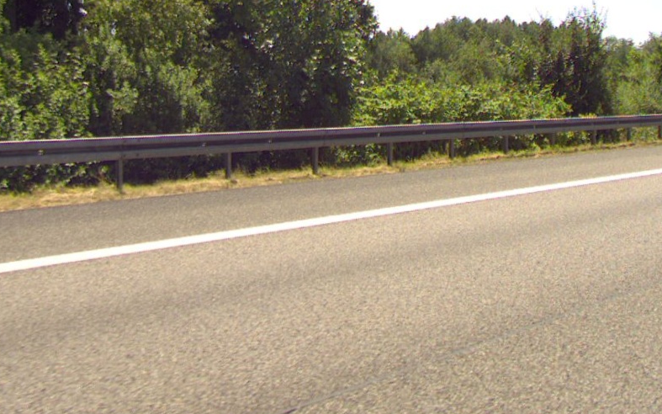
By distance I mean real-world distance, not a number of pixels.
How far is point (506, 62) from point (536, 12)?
3.58 meters

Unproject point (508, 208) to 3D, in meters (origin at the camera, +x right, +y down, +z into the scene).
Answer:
(2.07, -0.01, 10.13)

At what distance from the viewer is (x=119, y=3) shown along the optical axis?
49.7 feet

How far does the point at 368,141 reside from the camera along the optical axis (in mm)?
17386

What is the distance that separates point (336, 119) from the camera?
1690 cm

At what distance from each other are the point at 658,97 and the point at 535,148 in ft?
34.5

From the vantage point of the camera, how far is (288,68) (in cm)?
1687

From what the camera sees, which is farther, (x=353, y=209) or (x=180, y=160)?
(x=180, y=160)

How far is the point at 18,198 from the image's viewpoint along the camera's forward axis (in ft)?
34.4

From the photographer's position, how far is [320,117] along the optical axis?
17.1m

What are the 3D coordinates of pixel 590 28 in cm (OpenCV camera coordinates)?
(810, -541, 2643)

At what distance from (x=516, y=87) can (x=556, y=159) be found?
791 cm

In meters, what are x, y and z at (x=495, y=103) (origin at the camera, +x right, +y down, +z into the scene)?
(3.95, -2.44, 20.46)

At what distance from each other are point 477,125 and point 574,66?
9.59 metres

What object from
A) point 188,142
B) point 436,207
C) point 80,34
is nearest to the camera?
point 436,207

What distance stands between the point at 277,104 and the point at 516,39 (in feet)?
33.5

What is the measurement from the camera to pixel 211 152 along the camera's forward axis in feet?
50.7

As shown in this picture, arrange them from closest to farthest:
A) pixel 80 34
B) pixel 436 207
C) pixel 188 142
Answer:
1. pixel 436 207
2. pixel 188 142
3. pixel 80 34

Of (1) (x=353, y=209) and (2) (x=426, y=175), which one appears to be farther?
(2) (x=426, y=175)

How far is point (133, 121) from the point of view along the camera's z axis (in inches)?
565

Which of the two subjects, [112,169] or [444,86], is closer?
[112,169]

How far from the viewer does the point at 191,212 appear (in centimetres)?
949

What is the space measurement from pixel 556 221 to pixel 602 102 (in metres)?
17.5
